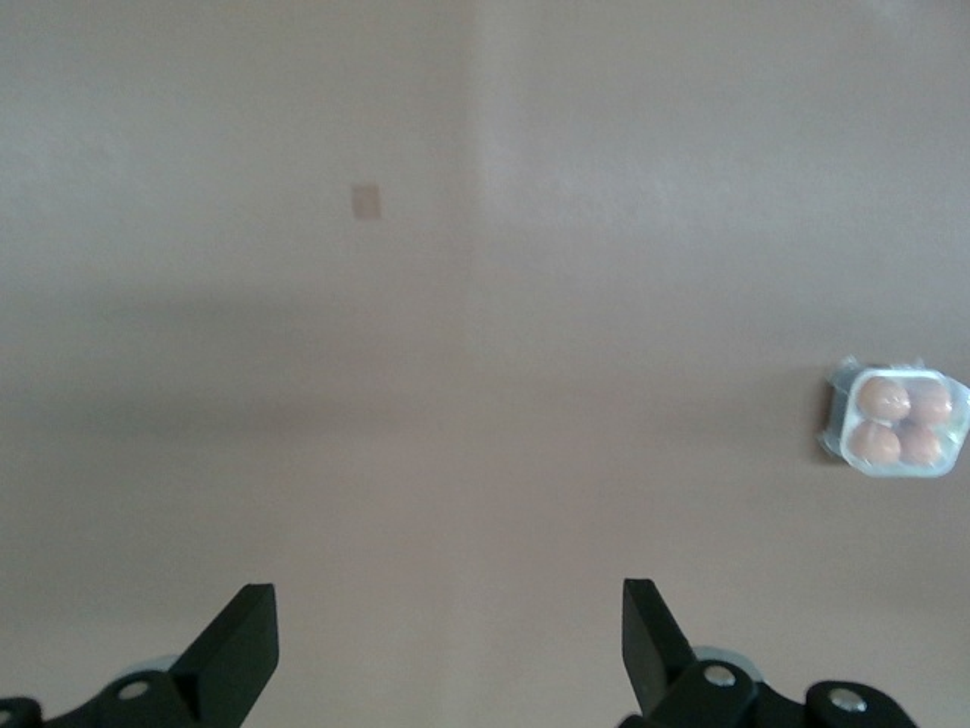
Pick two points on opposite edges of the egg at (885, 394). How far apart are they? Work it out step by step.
Real span ≈ 3.9 cm
Edge pixels: (879, 419), (889, 379)
Span in the image = √((889 - 879)² + (419 - 379)²) = 41 px
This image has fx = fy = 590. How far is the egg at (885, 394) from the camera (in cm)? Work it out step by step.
Distance from the camera = focal length · real span / span in the image = 590 · 3.9 / 41 = 56.1 cm
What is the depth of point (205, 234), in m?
0.509
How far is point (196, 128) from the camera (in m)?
0.489
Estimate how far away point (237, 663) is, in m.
0.127
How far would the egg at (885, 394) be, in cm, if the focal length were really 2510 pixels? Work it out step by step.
Distance from the camera = focal length · real span / span in the image = 2510 · 3.9 / 41 = 238.8 cm
